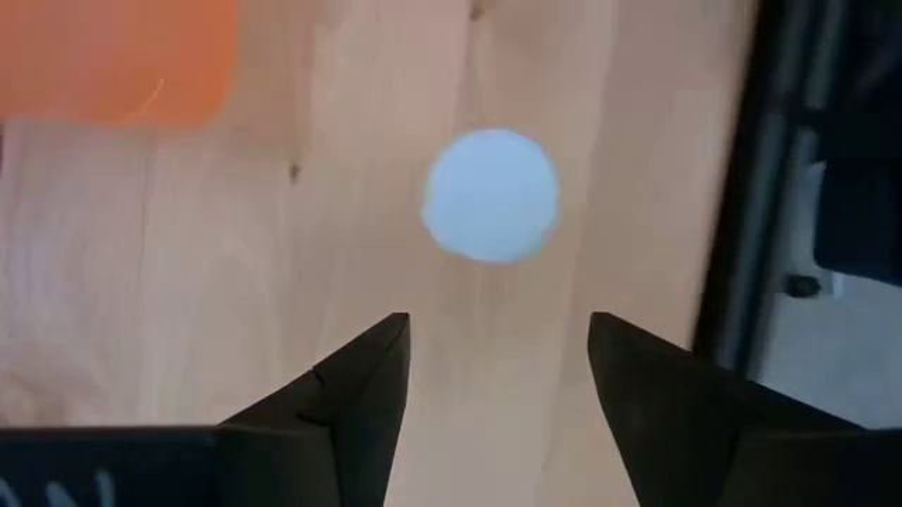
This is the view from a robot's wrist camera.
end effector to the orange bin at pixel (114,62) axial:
0.053 m
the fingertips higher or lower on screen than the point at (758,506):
higher
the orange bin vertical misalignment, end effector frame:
up 0.065 m
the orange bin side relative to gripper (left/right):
left
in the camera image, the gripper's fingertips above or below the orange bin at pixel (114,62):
below
